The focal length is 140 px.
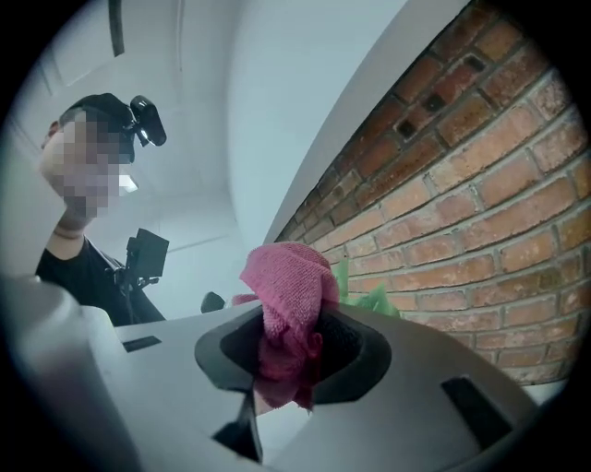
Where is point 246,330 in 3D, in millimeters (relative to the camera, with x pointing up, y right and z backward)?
(-52, -26, -65)

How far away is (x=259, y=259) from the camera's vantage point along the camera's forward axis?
90 mm

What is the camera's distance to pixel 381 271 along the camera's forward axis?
0.350 meters

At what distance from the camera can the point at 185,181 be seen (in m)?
2.106

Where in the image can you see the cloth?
(286, 310)

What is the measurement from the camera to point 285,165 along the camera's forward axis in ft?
1.232

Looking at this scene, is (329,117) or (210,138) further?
(210,138)

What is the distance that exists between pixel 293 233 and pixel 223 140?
6.288 feet

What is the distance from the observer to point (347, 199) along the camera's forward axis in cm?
40.0

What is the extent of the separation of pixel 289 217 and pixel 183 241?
2.536 meters

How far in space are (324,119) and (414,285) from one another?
0.412m

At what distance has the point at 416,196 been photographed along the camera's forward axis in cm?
22.7

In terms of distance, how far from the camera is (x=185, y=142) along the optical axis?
1.442m

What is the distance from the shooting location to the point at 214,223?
2434 millimetres

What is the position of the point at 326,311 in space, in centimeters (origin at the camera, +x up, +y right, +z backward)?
(-4.6, 1.9, -7.7)

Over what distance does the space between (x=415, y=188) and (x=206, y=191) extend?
323.5 cm

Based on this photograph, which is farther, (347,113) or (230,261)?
(230,261)

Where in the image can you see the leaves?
[369, 298]

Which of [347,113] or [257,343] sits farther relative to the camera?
[347,113]
